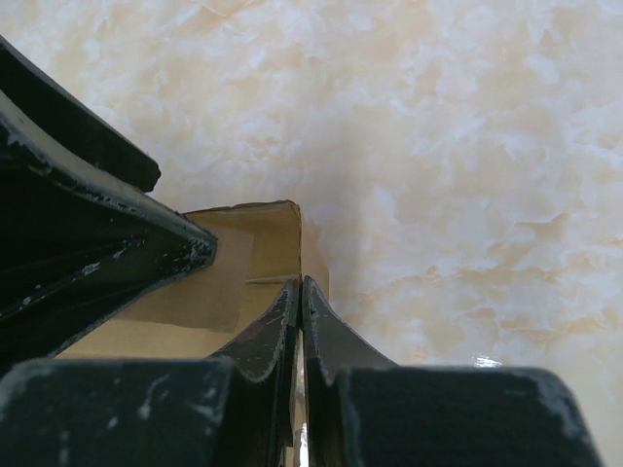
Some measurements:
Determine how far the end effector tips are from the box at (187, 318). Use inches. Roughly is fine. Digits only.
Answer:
2
